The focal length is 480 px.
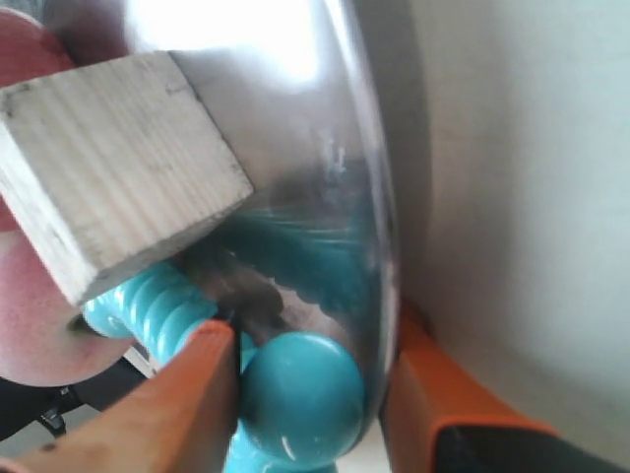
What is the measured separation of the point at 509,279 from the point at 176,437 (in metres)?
0.07

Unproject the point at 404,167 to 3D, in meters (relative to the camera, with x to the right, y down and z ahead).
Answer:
(0.019, -0.011, 0.104)

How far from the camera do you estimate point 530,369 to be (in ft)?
0.34

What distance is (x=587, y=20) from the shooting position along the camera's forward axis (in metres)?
0.07

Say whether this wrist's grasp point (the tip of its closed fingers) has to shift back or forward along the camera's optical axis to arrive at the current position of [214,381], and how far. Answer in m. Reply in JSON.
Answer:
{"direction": "back", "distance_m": 0.033}

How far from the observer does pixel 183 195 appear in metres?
0.10

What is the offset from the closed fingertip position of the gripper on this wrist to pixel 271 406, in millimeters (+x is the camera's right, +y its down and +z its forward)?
(-8, 5, -25)

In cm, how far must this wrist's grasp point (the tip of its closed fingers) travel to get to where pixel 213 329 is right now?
2.9

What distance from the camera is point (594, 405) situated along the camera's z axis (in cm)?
9.6

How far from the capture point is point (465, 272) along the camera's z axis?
104 mm

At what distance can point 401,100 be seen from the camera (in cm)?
9.8

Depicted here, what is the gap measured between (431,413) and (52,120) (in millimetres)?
84

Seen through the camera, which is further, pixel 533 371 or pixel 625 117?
pixel 533 371

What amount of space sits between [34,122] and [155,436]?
2.36 inches

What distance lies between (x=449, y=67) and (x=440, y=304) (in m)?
0.05

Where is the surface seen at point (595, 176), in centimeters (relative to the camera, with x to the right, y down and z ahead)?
(4.6, -0.7, 8.0)

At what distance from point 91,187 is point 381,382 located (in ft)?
0.24

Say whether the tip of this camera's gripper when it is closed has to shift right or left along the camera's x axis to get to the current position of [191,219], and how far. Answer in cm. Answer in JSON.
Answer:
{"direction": "left", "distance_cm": 2.6}

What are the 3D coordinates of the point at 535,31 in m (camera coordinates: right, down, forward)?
(0.036, -0.030, 0.078)

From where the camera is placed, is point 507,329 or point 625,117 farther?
point 507,329

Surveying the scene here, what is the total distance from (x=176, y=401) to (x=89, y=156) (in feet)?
0.16

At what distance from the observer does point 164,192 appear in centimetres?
10.3

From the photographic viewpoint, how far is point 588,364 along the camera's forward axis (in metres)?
0.09

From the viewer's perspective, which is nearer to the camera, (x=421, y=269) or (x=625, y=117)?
(x=625, y=117)

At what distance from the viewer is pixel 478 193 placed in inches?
3.76
